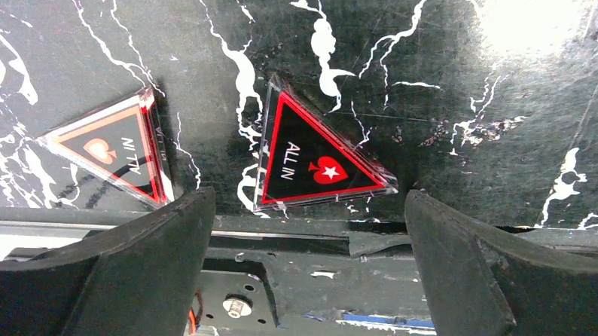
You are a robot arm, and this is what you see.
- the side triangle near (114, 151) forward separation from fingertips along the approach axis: 0.7 inches
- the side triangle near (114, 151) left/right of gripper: left
